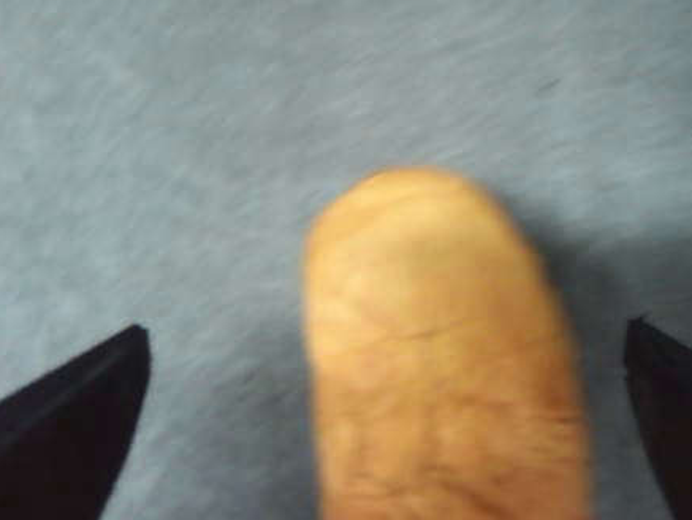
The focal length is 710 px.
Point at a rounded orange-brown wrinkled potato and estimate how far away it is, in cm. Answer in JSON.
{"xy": [448, 416], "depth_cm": 12.6}
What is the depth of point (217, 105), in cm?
16.3
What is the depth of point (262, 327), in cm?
16.3
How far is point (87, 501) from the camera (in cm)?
10.2
